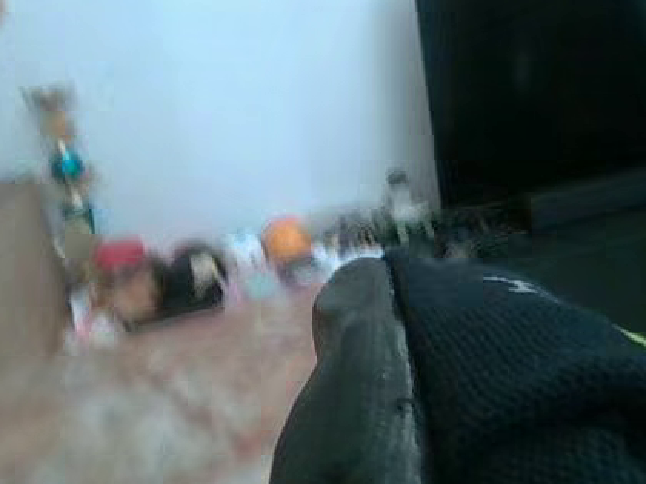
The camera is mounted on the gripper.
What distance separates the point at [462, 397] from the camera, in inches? 2.5 in
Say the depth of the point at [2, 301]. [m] 0.939 m
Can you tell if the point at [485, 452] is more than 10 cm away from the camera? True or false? False
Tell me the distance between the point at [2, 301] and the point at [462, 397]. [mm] 1000 mm
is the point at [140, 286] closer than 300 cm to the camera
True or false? True
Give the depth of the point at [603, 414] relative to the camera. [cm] 6.0 cm
